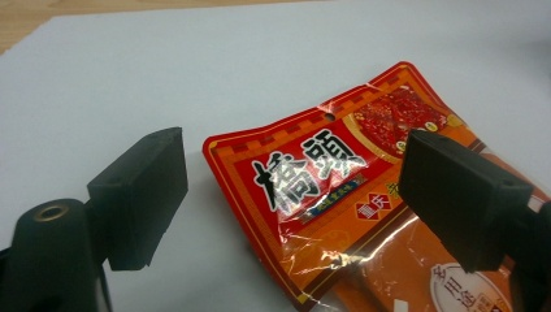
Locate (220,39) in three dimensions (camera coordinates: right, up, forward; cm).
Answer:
(-4.4, 9.5, 23.0)

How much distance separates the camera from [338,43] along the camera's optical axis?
25.9 cm

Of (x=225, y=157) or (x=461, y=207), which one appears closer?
(x=461, y=207)

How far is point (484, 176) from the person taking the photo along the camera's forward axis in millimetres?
70

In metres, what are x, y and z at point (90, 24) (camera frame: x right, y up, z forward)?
(-0.140, 0.100, 0.213)

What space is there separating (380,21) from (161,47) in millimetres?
226

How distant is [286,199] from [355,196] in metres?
0.037

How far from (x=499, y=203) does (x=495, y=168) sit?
1.1 centimetres

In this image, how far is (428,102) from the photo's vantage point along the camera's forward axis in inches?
8.34

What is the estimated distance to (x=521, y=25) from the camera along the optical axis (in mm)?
361

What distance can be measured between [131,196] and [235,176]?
69 millimetres

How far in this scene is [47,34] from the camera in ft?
0.646

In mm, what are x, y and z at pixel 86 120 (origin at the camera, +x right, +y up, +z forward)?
(-107, 20, 159)

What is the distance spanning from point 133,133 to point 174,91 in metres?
0.042

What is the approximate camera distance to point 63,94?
0.167 m

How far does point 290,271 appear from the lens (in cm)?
11.8

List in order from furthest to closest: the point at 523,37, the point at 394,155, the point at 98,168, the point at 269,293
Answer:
the point at 523,37 → the point at 394,155 → the point at 98,168 → the point at 269,293

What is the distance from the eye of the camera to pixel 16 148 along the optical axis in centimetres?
14.1

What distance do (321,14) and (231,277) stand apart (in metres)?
0.265

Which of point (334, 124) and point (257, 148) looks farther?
point (334, 124)

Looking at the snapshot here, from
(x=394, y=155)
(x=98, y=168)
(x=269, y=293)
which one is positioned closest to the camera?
(x=269, y=293)

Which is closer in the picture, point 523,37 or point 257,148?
point 257,148

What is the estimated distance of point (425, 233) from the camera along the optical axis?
0.133 metres
